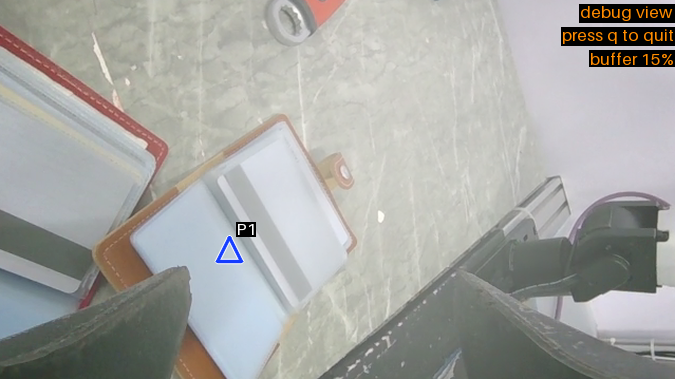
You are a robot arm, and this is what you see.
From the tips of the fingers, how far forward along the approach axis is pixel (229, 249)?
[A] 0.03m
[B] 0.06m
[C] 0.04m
B
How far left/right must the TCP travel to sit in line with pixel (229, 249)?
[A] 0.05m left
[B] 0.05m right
A
